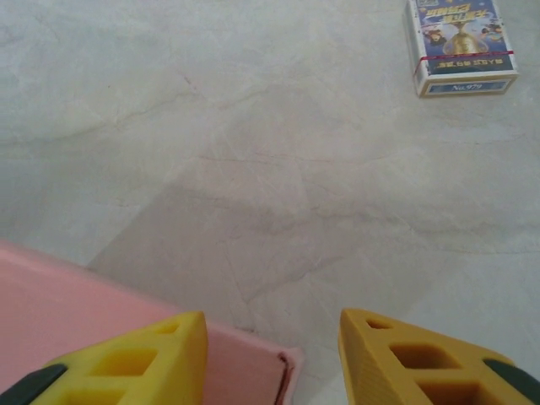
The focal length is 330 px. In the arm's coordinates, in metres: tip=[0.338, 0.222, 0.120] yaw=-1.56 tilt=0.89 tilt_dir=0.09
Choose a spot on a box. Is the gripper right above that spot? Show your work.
Box: pixel (460, 48)
Going straight down, the gripper lands at: (290, 341)
Gap right in the image ≈ 0.127 m
Gap up in the image ≈ 0.186 m
Image right, in the arm's axes = (cos(yaw), sin(yaw)) = (cos(-1.56), sin(-1.56)) = (0.011, -1.000)
Image up, in the arm's axes = (-sin(yaw), cos(yaw)) = (1.000, 0.011)
Move = gap right × image right + gap up × image up = 0.127 × (0.011, -1.000) + 0.186 × (1.000, 0.011) = (0.187, -0.125) m
Goal = tip + move = (0.338, 0.222) + (0.187, -0.125) = (0.525, 0.097) m
Length of the move = √(0.187² + (-0.125)²) = 0.225 m
Lined up (within 0.02 m)? 0.225 ≥ 0.02, so no
